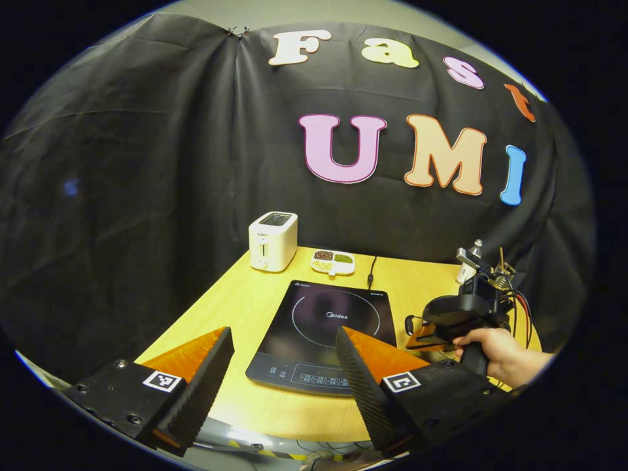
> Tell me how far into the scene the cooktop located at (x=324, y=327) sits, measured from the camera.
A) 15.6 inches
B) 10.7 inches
A) 15.6 inches
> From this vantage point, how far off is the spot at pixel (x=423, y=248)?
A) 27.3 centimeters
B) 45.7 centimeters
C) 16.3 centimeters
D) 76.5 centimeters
D) 76.5 centimeters
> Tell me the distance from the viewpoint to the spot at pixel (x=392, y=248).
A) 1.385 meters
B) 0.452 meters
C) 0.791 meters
C) 0.791 meters
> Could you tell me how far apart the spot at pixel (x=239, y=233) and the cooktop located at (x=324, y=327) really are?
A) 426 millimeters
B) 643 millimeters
B) 643 millimeters
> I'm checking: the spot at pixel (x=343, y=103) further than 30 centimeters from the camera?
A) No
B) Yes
B) Yes
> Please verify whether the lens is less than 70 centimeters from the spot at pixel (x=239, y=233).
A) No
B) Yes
A) No
